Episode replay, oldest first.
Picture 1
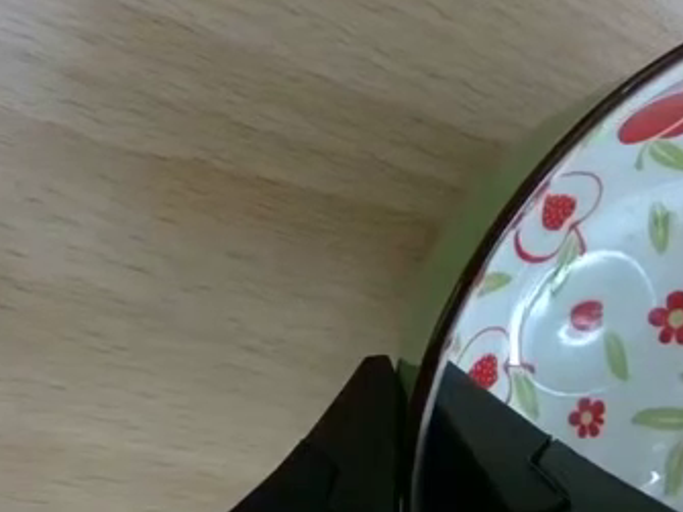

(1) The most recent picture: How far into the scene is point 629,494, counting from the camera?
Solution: approx. 63mm
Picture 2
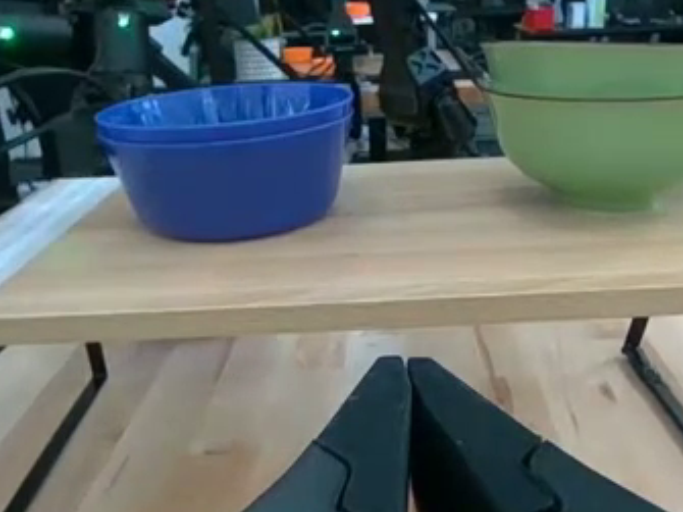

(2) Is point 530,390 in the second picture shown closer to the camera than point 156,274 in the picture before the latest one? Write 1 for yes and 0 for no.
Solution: 0
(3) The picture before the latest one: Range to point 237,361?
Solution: approx. 132mm
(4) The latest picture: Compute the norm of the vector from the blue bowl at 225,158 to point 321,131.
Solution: approx. 42mm
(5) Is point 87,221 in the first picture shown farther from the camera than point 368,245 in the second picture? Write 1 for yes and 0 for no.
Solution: 0
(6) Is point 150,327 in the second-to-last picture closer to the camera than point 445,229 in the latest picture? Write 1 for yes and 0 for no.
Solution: 1
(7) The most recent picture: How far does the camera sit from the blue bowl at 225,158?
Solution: approx. 267mm
